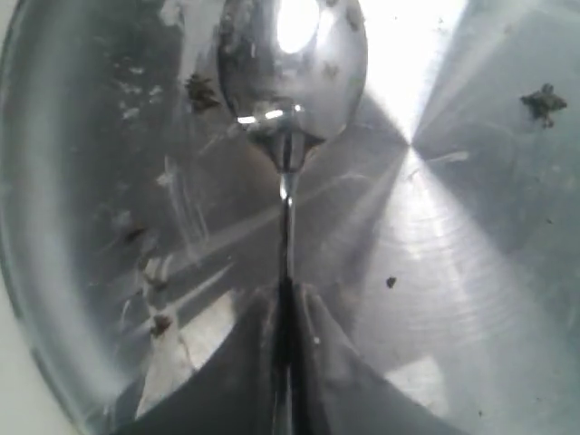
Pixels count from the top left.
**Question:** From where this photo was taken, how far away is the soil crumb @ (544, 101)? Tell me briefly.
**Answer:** Depth: 12.8 centimeters.

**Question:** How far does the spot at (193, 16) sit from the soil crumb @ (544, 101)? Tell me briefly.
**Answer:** Looks like 10.4 centimeters.

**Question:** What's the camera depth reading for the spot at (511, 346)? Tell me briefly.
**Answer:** 13.1 centimeters.

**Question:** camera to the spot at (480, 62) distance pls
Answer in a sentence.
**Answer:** That's 13.0 centimeters.

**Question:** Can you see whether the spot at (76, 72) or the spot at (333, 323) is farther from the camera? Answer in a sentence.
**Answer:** The more distant is the spot at (76, 72).

